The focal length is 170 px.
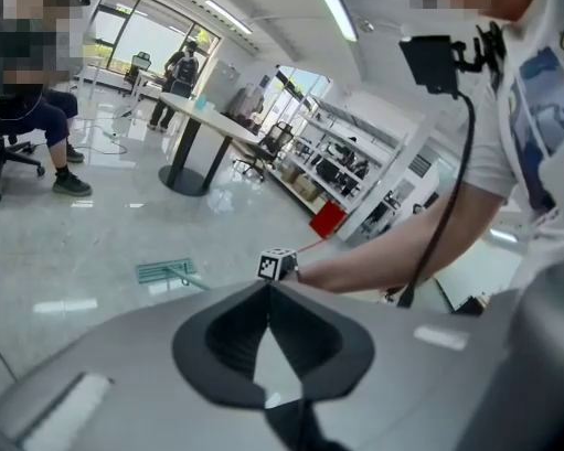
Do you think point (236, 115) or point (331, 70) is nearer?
point (331, 70)

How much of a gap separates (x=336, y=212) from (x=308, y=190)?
21.43 inches

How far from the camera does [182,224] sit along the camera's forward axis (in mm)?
1043

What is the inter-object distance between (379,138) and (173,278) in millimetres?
2791

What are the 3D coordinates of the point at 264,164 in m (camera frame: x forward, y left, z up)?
(2.743, 0.296, 1.051)

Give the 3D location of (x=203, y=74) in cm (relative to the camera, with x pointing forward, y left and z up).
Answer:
(284.1, 186.3, 369.9)

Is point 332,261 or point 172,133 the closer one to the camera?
point 332,261

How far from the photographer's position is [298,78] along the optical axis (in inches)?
143.39

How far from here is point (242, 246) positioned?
1.258 metres

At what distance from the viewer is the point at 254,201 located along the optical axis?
1885mm

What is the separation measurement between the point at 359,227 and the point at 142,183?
290.4 cm

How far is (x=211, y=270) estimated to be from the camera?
0.950 m

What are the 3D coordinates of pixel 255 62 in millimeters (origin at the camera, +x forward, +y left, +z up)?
(3128, 596, 4254)

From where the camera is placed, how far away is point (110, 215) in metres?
0.698

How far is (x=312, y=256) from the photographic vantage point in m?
1.709

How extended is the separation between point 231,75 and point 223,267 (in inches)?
178.75

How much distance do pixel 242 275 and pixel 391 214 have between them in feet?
8.474

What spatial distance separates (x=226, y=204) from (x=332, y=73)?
3.050 m

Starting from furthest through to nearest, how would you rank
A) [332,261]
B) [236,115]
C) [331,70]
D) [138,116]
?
[236,115] > [331,70] > [138,116] > [332,261]

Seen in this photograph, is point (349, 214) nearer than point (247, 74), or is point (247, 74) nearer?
point (349, 214)

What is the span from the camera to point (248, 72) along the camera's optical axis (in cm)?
323.9

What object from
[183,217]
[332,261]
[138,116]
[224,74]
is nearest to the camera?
[332,261]

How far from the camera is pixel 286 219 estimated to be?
6.583 ft
